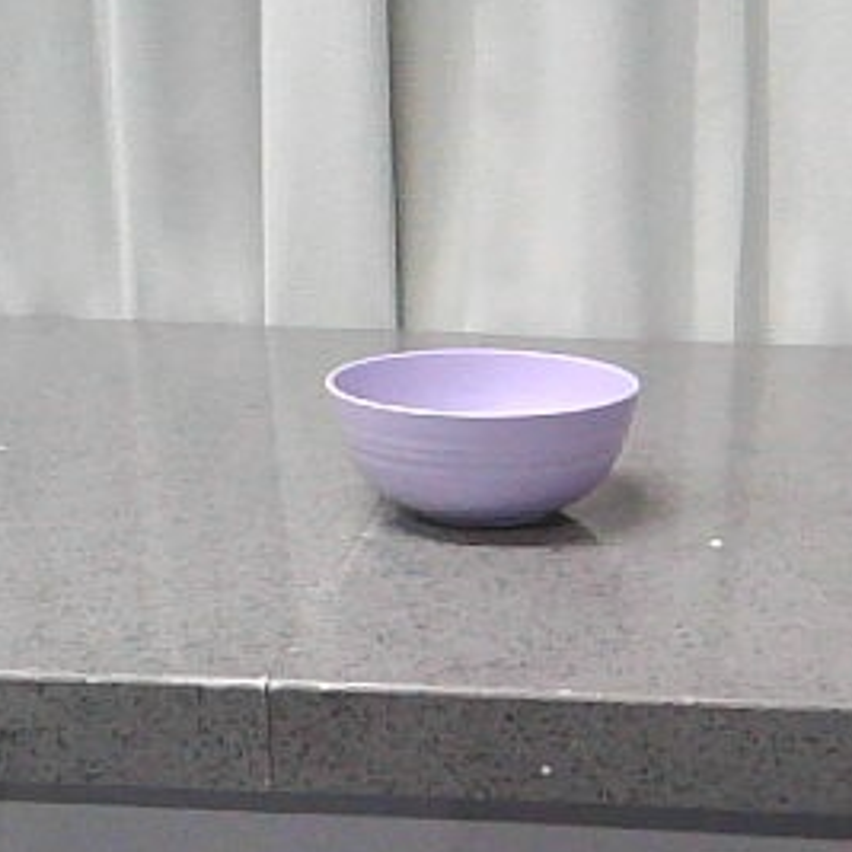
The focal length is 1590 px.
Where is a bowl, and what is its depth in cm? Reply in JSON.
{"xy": [480, 438], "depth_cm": 61.7}
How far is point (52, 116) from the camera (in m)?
1.082
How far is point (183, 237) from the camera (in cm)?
109.8
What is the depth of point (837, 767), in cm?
50.9
